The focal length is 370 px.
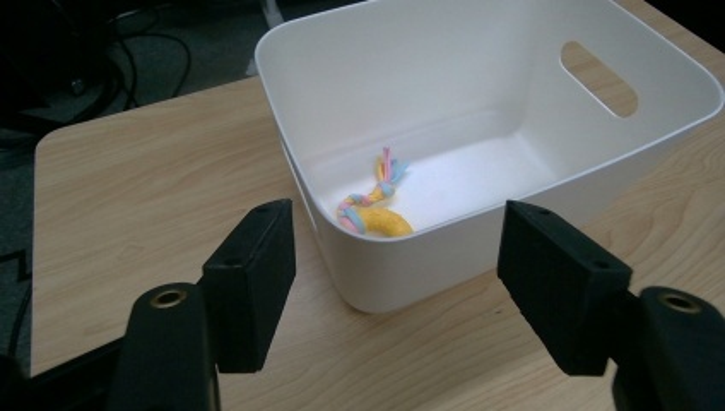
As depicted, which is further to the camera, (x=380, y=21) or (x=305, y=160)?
(x=305, y=160)

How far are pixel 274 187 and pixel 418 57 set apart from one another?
0.177 meters

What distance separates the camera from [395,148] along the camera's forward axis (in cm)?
37.6

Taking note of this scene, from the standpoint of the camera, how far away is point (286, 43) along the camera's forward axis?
0.257 metres

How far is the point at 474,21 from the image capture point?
1.042ft

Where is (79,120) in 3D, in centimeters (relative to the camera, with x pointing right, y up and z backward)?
(-90.2, 27.1, -117.1)

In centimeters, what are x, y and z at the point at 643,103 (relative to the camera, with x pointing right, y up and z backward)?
(20.7, 7.5, -27.1)

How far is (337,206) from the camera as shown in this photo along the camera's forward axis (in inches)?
13.52

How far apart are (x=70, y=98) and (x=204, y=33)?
535 millimetres

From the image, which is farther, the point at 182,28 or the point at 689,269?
the point at 182,28

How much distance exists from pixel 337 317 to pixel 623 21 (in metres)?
0.305

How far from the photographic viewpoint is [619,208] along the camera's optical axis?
351mm

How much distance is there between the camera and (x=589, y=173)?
0.190 m

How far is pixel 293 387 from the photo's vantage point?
26.7 cm

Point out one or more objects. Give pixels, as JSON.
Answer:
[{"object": "small rope toy", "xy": [377, 206]}]

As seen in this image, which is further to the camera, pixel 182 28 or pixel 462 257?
pixel 182 28

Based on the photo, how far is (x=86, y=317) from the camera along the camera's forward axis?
289mm

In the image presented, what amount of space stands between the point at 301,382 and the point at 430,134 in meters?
0.261
